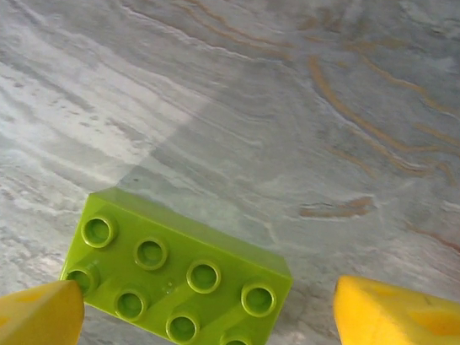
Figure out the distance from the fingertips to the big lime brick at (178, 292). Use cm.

0.9

